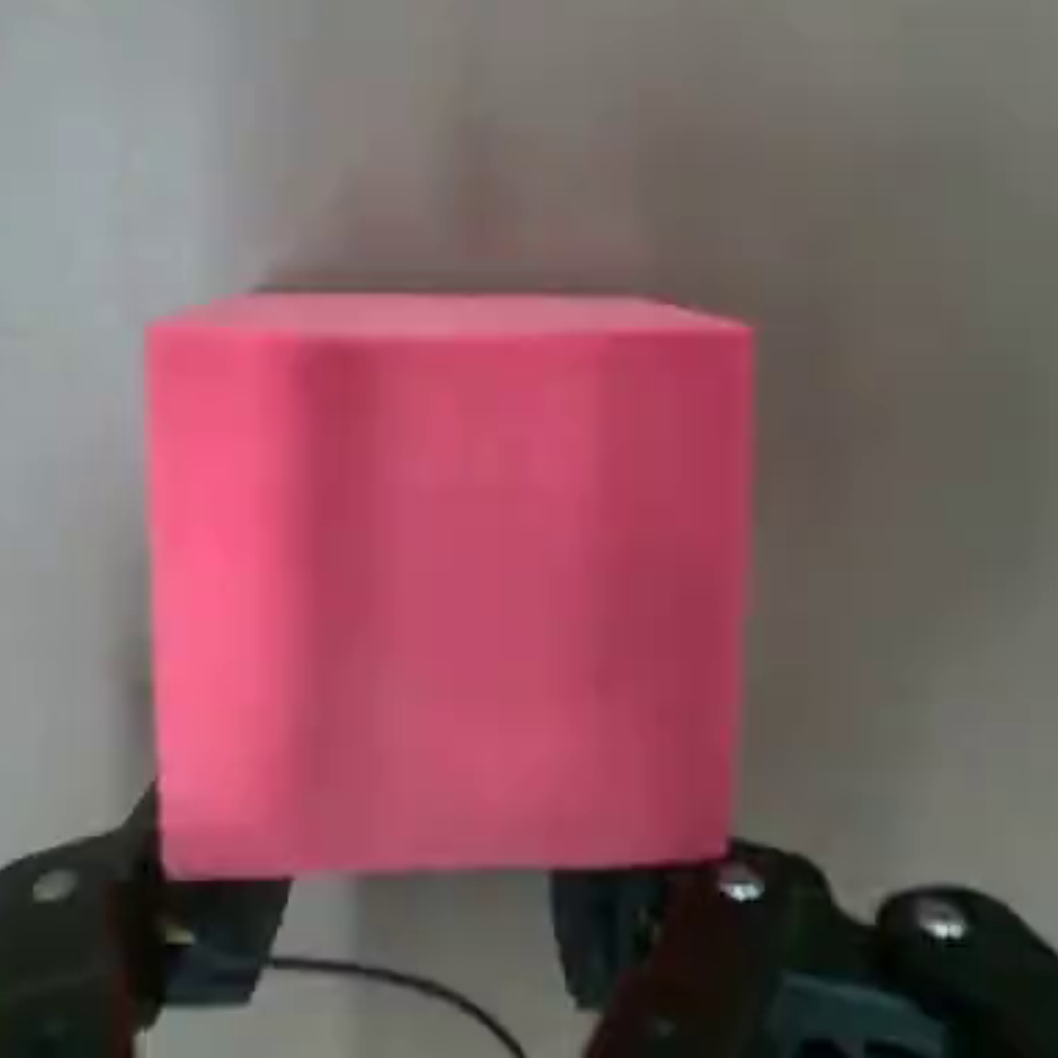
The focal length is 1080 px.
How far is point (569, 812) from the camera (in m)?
0.105
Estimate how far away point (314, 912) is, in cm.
17.4
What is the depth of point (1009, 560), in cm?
17.8
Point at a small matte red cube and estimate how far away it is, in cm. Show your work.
Position in the image: (452, 519)
Endpoints: (153, 585), (743, 585)
Span in the image = 743 - 153 = 590 px
Physical span: about 5.7 cm
Distance from the camera = focal length * physical span / span in the image = 1080 * 5.7 / 590 = 10.4 cm
